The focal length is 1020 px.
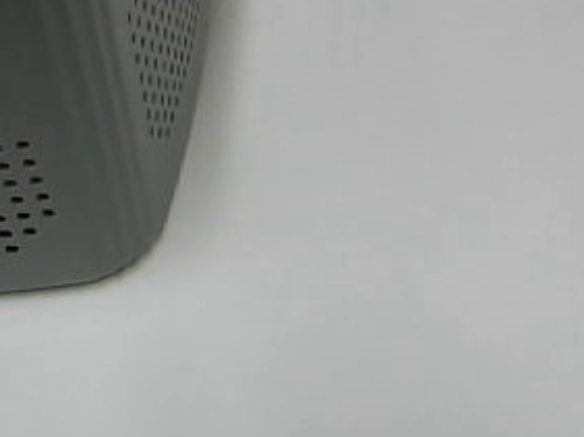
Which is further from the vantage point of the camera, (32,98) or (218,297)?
(218,297)

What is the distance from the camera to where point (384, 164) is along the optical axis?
49.8cm

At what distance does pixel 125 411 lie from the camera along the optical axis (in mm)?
414

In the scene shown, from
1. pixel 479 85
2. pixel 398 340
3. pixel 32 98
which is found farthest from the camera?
pixel 479 85

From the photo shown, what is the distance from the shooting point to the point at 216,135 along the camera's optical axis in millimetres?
518

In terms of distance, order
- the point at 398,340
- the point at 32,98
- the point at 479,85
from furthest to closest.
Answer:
the point at 479,85
the point at 398,340
the point at 32,98

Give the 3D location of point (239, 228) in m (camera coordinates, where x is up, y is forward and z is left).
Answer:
(-0.005, 0.476, 0.025)

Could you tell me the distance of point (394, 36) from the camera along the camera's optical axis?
0.562 meters

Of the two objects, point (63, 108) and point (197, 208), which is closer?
point (63, 108)

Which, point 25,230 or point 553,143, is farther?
point 553,143

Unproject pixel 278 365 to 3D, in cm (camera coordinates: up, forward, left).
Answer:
(-6.1, 42.6, 0.6)

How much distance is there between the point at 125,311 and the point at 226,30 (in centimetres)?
19.7

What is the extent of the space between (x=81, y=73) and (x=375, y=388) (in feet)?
0.561

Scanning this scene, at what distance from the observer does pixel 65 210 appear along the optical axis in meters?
0.413

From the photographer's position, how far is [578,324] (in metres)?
0.432

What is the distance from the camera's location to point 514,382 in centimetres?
41.5

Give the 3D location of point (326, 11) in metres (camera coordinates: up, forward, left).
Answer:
(0.116, 0.579, -0.019)

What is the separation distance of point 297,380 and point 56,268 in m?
0.116

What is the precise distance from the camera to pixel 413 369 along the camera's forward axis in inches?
16.58

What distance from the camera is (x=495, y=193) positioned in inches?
19.00

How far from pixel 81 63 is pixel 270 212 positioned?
0.477ft

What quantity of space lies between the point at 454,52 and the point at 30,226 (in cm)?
25.1

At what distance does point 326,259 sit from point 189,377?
8.4cm
